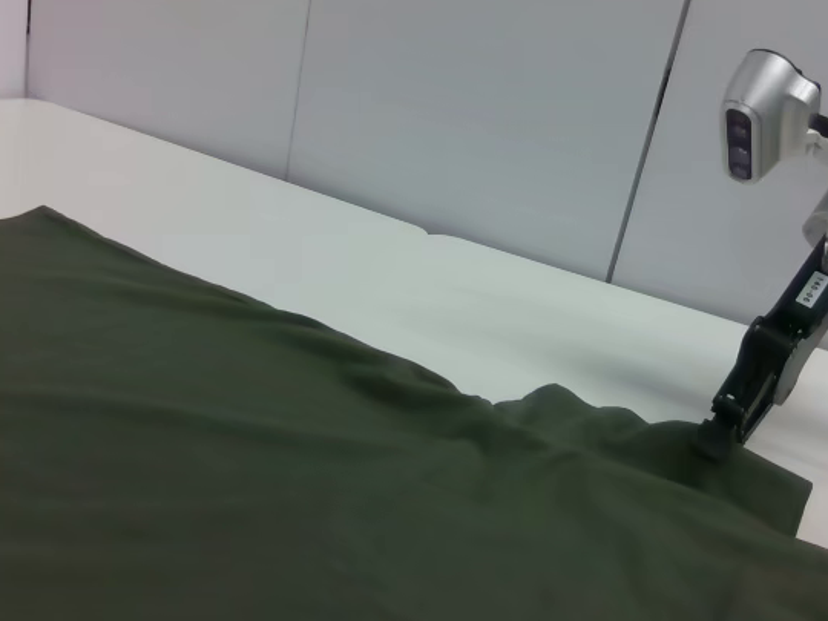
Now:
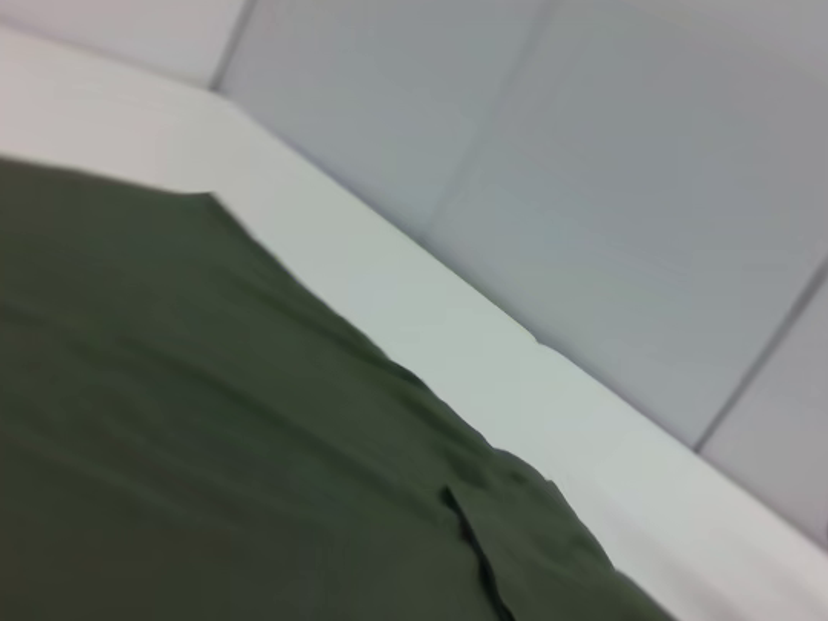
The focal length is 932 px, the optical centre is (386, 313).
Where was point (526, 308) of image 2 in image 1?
[407, 205]
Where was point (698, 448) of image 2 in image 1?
[610, 277]
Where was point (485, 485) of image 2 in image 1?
[400, 397]
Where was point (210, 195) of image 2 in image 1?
[43, 209]
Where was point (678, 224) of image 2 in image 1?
[518, 70]
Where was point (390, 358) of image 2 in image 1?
[275, 308]
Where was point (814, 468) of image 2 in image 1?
[721, 257]
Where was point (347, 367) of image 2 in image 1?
[231, 332]
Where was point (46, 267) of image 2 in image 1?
out of view
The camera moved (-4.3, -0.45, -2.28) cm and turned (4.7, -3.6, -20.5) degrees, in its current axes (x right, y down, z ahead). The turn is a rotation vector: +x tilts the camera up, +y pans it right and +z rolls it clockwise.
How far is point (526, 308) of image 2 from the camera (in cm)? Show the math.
Same point in image 1: (407, 205)
Lens distortion: small
Corrected for the turn = (407, 205) rotated by (-4.7, 3.6, 20.5) degrees = (487, 305)
Shift in x = 487 - 526 = -39 px
Pixels from centre = 487 - 386 = 101 px
Depth = (focal length · move right - pixels from centre · move ahead) / shift = (932 · (-4.3) - 101 · (-2.28)) / (-39) = (-4007.6 - (-230.28)) / (-39) = -3777.32 / (-39) = 96.9 cm
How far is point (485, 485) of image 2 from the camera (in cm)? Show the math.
Same point in image 1: (400, 397)
Lens distortion: small
Corrected for the turn = (400, 397) rotated by (-4.7, 3.6, 20.5) degrees = (414, 483)
Shift in x = 414 - 485 = -71 px
Pixels from centre = 414 - 386 = 28 px
Depth = (focal length · move right - pixels from centre · move ahead) / shift = (932 · (-4.3) - 28 · (-2.28)) / (-71) = (-4007.6 - (-63.84)) / (-71) = -3943.76 / (-71) = 55.5 cm
